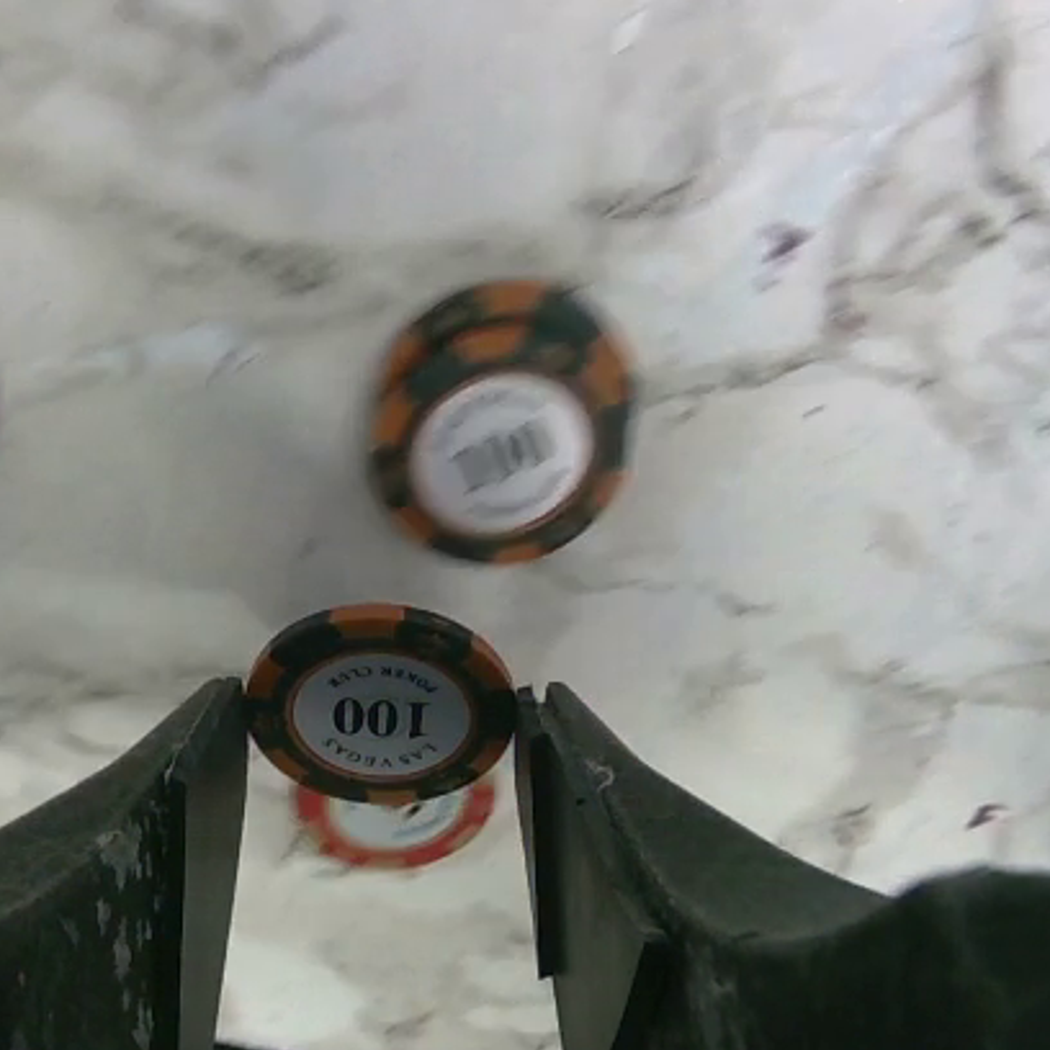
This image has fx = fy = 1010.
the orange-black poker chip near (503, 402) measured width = 41 millimetres
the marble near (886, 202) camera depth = 145 millimetres
